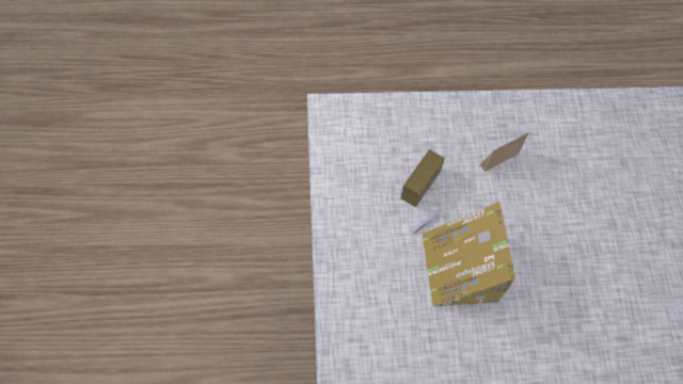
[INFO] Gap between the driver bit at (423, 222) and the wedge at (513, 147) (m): 0.108 meters
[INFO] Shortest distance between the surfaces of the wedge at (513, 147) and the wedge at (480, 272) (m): 0.096 meters
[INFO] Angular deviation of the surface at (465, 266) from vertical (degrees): 46 deg
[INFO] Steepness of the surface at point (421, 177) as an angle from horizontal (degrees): 1 deg
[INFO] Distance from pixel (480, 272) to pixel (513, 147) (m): 0.220 meters
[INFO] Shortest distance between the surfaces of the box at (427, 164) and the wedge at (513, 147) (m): 0.061 meters
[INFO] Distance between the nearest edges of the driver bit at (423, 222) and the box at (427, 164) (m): 0.022 meters
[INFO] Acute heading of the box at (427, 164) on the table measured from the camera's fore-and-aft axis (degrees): 29 deg
